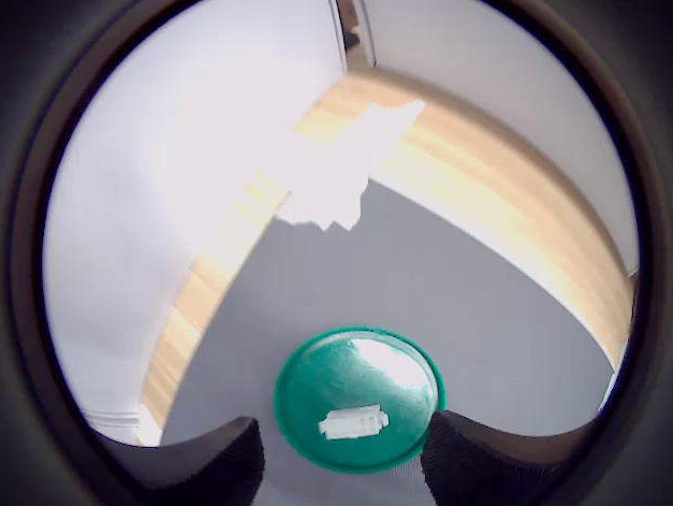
Prompt: Give me the range from the camera to the spot at pixel (461, 116). Reply in plain English.
Response: The distance between the lens and the spot at pixel (461, 116) is 172 mm.

Prompt: Estimate how far from the lens the terminal at (353, 423) is. Reply in plain English.
Response: Looking through the camera, the terminal at (353, 423) is about 119 mm away.

Prompt: At what distance from the camera does the spot at pixel (147, 330) appear? Reply in plain English.
Response: From the viewpoint of this photo, the spot at pixel (147, 330) is 149 mm away.

Prompt: Could you check which is nearer to the camera, the spot at pixel (491, 317) or the spot at pixel (280, 259)? Reply in plain English.
Response: Weighing the spot at pixel (491, 317) against the spot at pixel (280, 259) for camera distance, the nearer is the spot at pixel (491, 317).

